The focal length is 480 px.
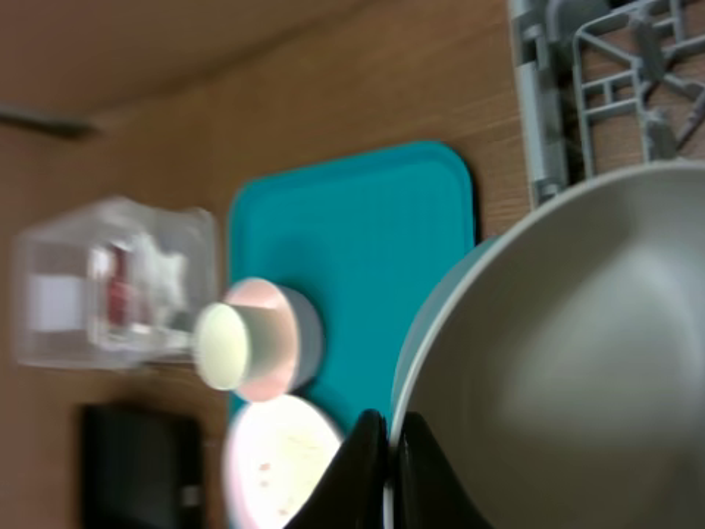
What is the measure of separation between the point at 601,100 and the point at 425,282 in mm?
191

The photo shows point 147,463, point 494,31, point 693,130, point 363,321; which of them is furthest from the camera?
point 147,463

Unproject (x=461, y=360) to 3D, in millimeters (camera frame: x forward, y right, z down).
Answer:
(114, 27, 23)

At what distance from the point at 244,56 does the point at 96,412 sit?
56.8 cm

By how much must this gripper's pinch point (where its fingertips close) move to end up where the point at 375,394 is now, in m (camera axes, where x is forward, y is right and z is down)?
(0.337, 0.014, 0.083)

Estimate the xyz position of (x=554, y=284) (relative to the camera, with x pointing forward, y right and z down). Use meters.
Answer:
(0.115, 0.050, 0.005)

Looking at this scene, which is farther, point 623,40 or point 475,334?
point 623,40

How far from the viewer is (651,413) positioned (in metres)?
0.12

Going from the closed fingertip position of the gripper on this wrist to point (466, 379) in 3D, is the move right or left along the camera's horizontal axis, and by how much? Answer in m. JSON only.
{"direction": "right", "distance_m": 0.021}

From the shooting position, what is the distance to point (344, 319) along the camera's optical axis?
0.46 metres

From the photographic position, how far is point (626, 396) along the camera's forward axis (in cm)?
12.4

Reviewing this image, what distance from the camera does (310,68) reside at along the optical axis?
1.663 ft

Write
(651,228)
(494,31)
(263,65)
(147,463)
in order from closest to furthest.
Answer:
(651,228)
(494,31)
(263,65)
(147,463)

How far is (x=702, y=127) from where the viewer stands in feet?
0.92

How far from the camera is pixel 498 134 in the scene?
0.37 meters

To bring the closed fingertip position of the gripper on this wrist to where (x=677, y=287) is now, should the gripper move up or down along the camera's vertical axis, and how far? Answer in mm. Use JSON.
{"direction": "up", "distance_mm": 28}

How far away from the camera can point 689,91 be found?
28.0 centimetres

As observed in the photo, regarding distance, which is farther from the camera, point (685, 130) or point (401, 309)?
point (401, 309)

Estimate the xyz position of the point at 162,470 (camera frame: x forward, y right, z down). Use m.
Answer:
(0.649, -0.250, 0.273)

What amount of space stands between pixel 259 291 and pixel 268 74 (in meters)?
0.26

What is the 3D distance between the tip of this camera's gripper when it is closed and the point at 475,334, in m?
0.03

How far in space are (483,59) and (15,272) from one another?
37.71 inches

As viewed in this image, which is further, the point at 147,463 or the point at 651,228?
the point at 147,463

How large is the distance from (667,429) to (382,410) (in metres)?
0.32

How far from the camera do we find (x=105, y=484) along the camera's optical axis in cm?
74.9

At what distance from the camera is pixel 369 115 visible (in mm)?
453

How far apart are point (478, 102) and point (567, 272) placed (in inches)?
11.91
